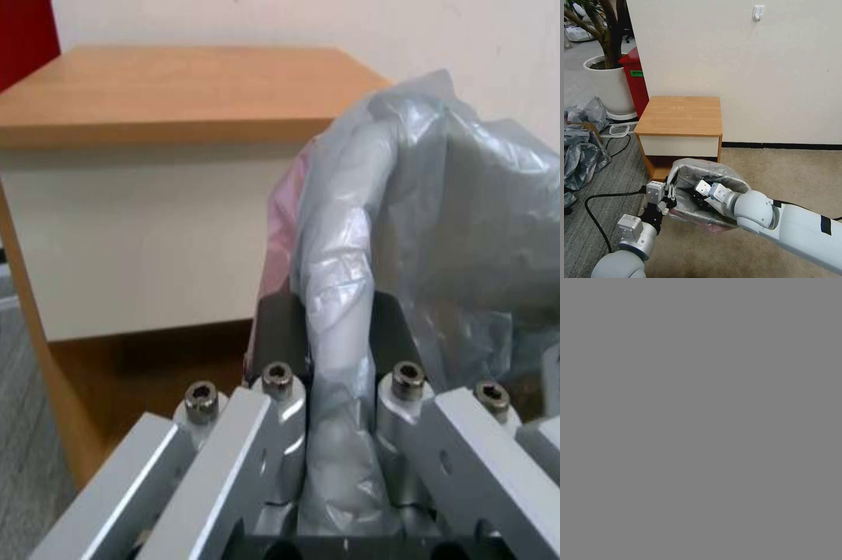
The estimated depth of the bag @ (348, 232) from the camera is 9 cm.
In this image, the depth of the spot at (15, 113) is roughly 30 cm.
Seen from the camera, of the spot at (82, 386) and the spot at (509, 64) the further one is the spot at (509, 64).
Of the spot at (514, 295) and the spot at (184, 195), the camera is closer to the spot at (514, 295).
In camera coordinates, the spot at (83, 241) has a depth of 34 cm.
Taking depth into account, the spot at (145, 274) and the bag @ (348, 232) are 31 cm apart.
